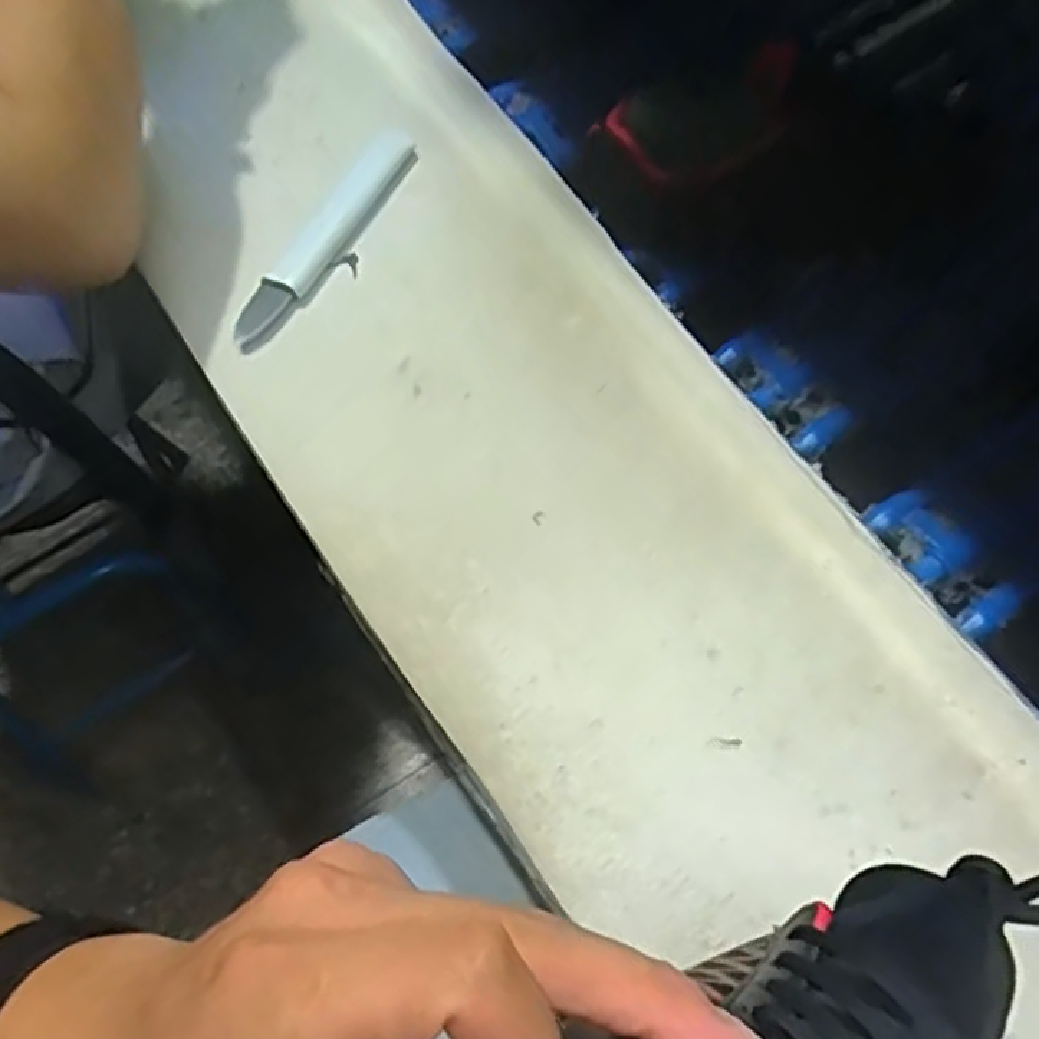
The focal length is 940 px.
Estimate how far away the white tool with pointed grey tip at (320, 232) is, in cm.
56.2
